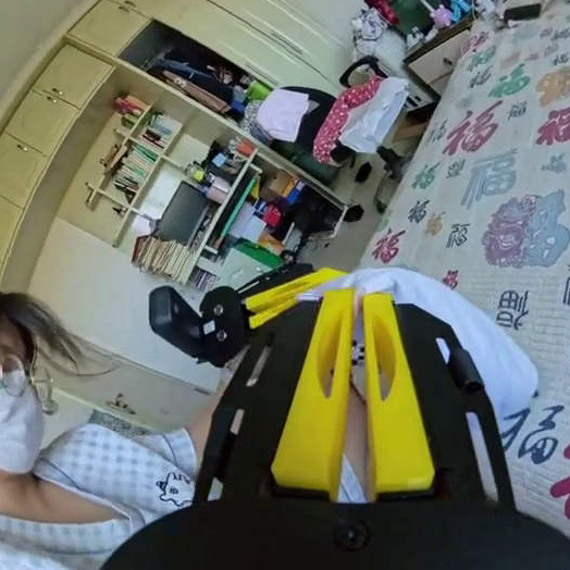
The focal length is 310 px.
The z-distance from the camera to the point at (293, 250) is 119.4 in.
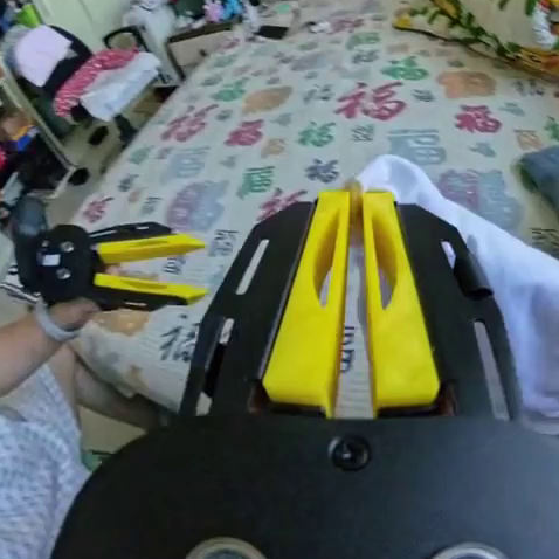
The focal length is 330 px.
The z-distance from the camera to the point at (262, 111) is 40.0 in.
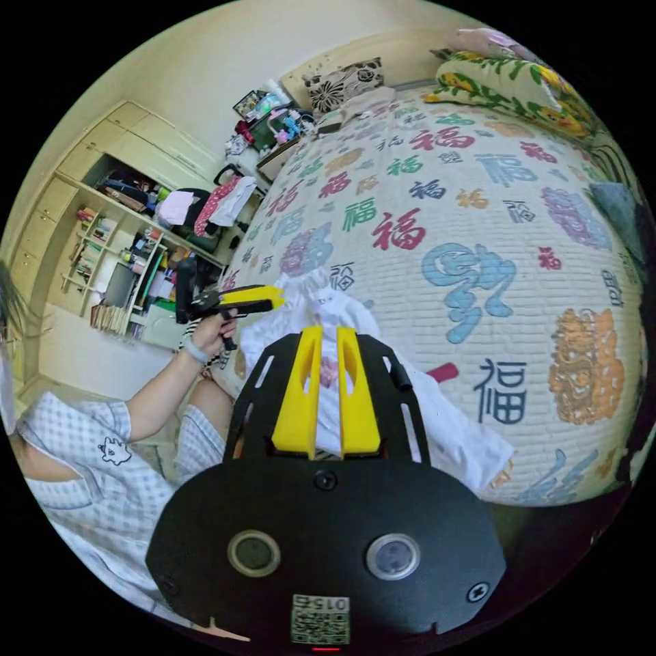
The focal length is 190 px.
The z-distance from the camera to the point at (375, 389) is 3.0 in.
